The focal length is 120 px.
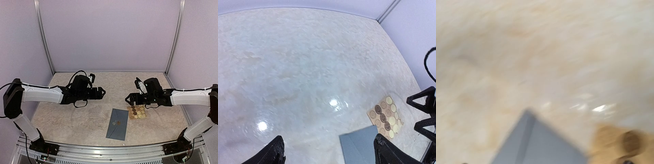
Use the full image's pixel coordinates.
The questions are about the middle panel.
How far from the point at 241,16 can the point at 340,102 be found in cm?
38.5

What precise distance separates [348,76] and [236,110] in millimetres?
275

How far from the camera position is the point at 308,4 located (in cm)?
40.9

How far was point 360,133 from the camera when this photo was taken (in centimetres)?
25.5

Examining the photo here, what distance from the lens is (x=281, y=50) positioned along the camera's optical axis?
0.271 metres

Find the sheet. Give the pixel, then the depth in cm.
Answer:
(385,116), 30.5 cm

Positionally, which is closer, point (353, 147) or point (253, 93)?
point (253, 93)

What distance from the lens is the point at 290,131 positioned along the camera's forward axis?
202 millimetres

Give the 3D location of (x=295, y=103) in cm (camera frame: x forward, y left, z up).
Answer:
(23.1, 6.3, -4.2)

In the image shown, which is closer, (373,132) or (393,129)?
(373,132)

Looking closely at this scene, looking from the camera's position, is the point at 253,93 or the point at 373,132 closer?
the point at 253,93

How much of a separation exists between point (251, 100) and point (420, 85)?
738mm

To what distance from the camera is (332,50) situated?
340mm

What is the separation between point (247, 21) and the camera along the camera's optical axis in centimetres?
26.7

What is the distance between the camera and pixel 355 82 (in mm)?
318

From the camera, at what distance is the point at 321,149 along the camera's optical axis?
8.21 inches

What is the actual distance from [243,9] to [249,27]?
0.409 feet

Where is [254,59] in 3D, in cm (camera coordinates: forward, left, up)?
(23.3, 16.4, 5.1)
